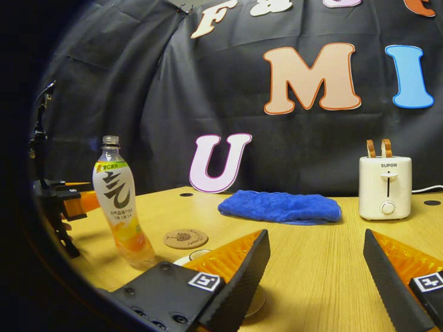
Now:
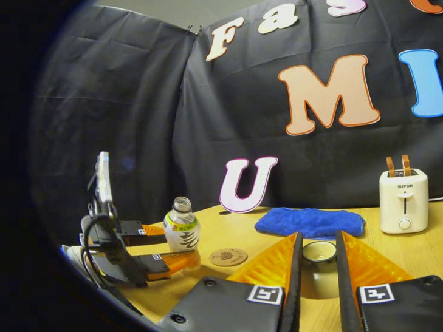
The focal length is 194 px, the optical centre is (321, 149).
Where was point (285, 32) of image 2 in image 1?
[276, 16]
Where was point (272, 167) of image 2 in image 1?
[246, 145]
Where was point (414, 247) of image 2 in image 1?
[400, 234]
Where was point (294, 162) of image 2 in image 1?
[269, 144]
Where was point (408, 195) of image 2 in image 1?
[392, 175]
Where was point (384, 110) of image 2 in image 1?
[366, 97]
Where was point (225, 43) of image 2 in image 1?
[214, 22]
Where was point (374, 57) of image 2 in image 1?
[360, 48]
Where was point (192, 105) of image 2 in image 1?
[169, 79]
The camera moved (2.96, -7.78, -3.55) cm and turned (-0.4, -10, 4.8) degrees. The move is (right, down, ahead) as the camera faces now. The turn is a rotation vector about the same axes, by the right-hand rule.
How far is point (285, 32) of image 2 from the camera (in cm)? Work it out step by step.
Match in image 1: (276, 16)
Lens distortion: too large to triangulate
Estimated depth ≈ 82.2 cm
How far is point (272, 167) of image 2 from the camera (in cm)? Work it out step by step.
Match in image 1: (246, 145)
Lens distortion: too large to triangulate
Estimated depth ≈ 81.6 cm
